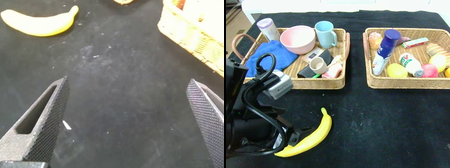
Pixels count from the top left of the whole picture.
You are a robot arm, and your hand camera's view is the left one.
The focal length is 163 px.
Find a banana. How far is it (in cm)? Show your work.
Position in the image: (39, 22)
Edges: (6, 24), (74, 20)
Apparent span = √((74 - 6)² + (24 - 20)²) = 68 px
Actual span ≈ 16.1 cm
Depth = focal length × actual span / apparent span = 163 × 16.1 / 68 = 38.6 cm
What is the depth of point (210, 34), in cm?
25.6
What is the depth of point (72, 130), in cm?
28.3
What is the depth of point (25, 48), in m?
0.363
